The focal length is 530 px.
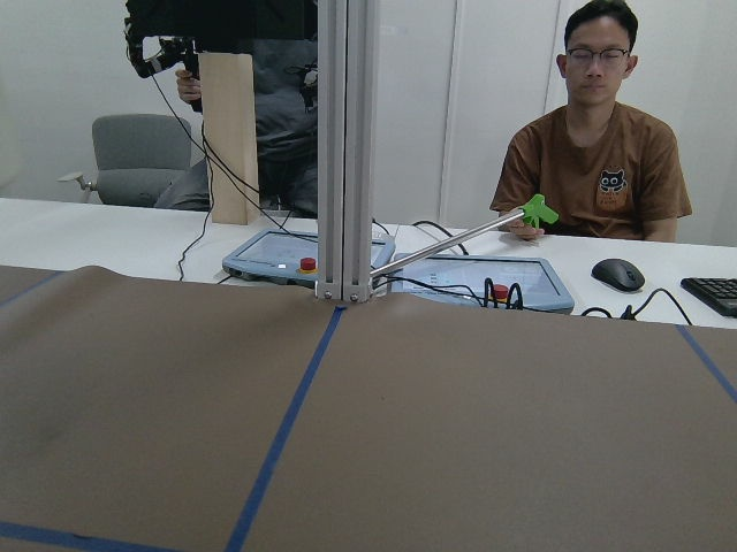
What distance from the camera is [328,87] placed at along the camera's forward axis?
57.0cm

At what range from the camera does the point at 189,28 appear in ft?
3.855

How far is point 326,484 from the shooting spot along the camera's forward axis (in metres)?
0.379

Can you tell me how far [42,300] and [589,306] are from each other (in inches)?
32.44

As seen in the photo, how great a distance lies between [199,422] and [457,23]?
2.228m

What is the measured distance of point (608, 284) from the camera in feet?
3.342

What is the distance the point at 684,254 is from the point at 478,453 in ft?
3.333

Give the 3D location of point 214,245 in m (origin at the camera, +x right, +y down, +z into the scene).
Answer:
(-0.340, -0.063, 1.166)

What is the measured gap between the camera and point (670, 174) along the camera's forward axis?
141.3 cm

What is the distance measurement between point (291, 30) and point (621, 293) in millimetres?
854

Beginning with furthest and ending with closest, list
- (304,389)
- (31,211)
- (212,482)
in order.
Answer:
(31,211), (304,389), (212,482)

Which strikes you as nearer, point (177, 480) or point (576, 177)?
point (177, 480)

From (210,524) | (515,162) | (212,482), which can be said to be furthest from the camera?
(515,162)

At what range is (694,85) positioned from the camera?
88.05 inches

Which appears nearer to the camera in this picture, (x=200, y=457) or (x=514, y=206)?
(x=200, y=457)

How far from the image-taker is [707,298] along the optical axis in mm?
947

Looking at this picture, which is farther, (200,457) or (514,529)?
(200,457)

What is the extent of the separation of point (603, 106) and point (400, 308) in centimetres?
110.6

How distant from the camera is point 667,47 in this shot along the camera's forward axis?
2.201 metres

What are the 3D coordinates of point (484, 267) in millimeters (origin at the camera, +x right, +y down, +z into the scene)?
(216, -13, 1008)

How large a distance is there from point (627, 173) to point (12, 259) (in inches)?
58.67

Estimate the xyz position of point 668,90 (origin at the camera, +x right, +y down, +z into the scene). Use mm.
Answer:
(1269, -784, 2257)

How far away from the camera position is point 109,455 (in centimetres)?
39.9
